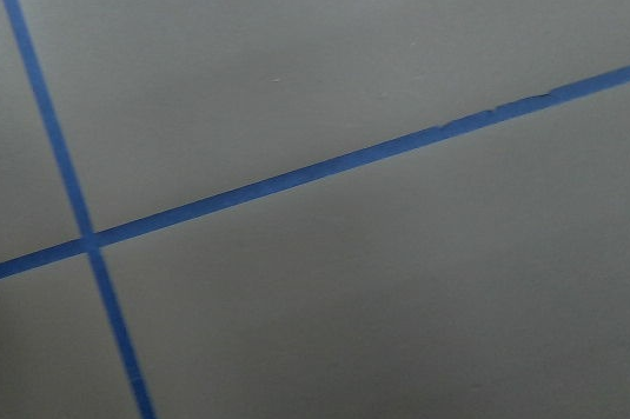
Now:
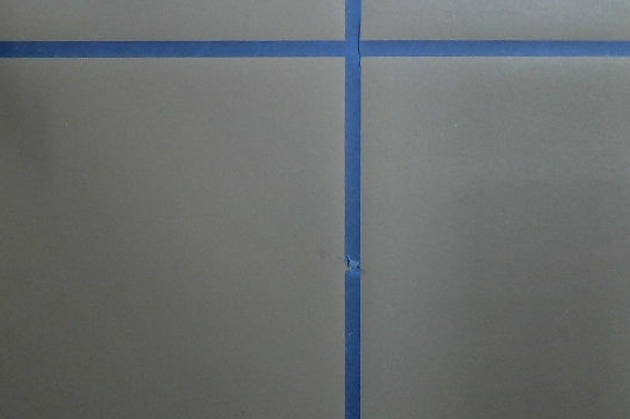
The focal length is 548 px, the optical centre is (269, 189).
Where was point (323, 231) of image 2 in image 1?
[118, 414]
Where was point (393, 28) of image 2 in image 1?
[121, 213]
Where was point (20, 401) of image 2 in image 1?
out of view
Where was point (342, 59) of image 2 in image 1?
[85, 255]
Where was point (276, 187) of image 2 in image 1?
[63, 387]
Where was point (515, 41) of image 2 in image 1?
[235, 189]
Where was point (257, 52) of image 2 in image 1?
[8, 272]
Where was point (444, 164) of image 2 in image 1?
[207, 321]
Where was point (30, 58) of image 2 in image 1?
out of view
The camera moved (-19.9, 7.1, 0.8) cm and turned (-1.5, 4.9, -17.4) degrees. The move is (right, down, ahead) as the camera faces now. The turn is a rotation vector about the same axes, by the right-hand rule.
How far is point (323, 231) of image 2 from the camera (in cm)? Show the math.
In image 1: (118, 414)
Lens distortion: small
Without the rotation = (118, 414) rotated by (1.5, -4.9, 17.4) degrees = (8, 341)
Disparity in x = 8 - 323 = -315 px
Pixels from centre = 8 - 269 = -261 px
Depth = (focal length × move right - pixels from centre × move ahead) / disparity = (548 × (-19.9) - (-261) × 0.8) / (-315) = (-10905.2 - (-208.8)) / (-315) = -10696.4 / (-315) = 34.0 cm
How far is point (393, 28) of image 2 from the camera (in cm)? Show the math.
In image 1: (121, 213)
Lens distortion: small
Without the rotation = (121, 213) rotated by (1.5, -4.9, 17.4) degrees = (72, 146)
Disparity in x = 72 - 393 = -321 px
Pixels from centre = 72 - 269 = -197 px
Depth = (focal length × move right - pixels from centre × move ahead) / disparity = (548 × (-19.9) - (-197) × 0.8) / (-321) = (-10905.2 - (-157.6)) / (-321) = -10747.6 / (-321) = 33.5 cm
